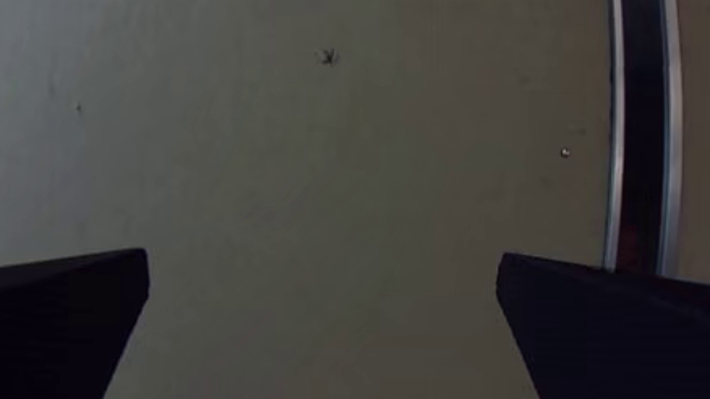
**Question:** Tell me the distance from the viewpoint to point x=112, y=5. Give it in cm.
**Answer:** 61.5 cm

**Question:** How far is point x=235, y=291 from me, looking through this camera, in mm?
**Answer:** 602 mm

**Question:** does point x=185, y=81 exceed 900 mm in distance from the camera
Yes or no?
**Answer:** No

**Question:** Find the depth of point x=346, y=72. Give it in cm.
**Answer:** 63.6 cm

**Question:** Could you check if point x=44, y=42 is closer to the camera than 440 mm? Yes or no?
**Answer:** No

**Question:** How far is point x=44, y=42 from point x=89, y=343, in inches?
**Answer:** 26.0 in

